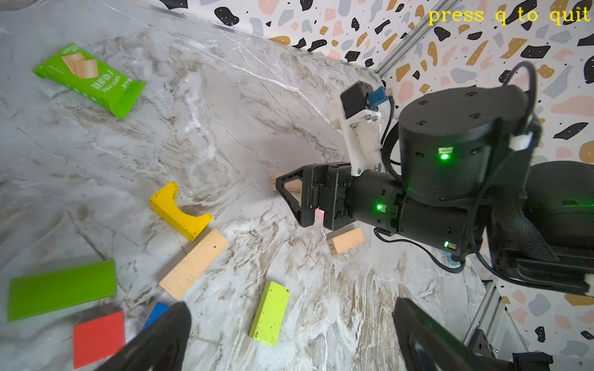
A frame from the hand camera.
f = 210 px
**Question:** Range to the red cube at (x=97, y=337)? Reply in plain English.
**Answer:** The photo places the red cube at (x=97, y=337) at a depth of 17.0 centimeters.

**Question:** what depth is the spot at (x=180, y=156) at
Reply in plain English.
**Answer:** Judging by eye, the spot at (x=180, y=156) is 27.1 centimeters from the camera.

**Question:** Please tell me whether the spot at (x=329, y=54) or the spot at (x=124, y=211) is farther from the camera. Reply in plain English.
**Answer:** Of the pair the spot at (x=329, y=54) and the spot at (x=124, y=211), the one farther out is the spot at (x=329, y=54).

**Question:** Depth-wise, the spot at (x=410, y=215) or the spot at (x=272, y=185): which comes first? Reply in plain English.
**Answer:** Weighing the spot at (x=410, y=215) against the spot at (x=272, y=185) for camera distance, the nearer is the spot at (x=410, y=215).

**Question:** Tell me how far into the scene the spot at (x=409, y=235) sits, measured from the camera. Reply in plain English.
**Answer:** The depth of the spot at (x=409, y=235) is 19.8 centimeters.

